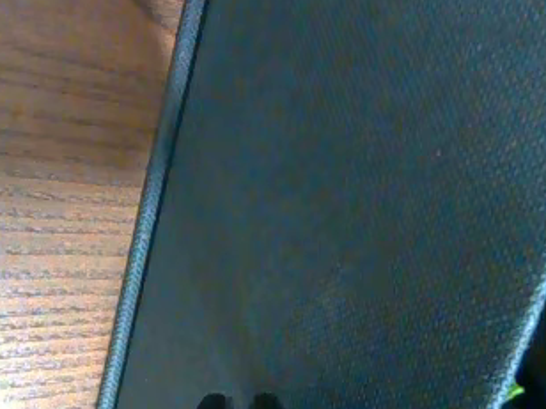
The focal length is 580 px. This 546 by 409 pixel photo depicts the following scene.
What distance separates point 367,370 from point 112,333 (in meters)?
0.07

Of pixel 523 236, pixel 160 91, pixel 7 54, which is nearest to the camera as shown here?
pixel 523 236

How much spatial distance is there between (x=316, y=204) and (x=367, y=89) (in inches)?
0.79

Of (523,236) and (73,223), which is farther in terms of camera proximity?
(73,223)

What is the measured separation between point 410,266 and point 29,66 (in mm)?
72

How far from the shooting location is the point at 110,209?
0.391 ft

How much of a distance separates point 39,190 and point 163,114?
30 mm

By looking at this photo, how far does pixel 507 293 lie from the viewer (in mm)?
73

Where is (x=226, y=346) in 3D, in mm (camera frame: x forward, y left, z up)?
(110, 9, -27)

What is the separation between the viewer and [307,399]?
0.09 m

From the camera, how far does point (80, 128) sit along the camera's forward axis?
109mm

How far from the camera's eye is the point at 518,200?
0.236 ft

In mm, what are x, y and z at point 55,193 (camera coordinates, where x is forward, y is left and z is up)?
(110, 42, 2)

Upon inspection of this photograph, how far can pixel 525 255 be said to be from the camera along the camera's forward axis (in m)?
0.07

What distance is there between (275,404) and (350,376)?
0.01 meters

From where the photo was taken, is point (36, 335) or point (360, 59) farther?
point (36, 335)

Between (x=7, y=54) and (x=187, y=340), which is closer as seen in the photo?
(x=7, y=54)

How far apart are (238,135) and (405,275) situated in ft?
0.14

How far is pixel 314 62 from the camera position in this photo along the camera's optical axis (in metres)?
0.10

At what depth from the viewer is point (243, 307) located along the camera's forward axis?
0.11 meters

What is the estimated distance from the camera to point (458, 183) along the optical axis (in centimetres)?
7.8

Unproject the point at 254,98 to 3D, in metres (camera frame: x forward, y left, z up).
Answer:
(0.107, 0.004, 0.020)

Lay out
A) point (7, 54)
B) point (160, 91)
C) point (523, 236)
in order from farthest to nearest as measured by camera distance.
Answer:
point (160, 91) > point (7, 54) > point (523, 236)
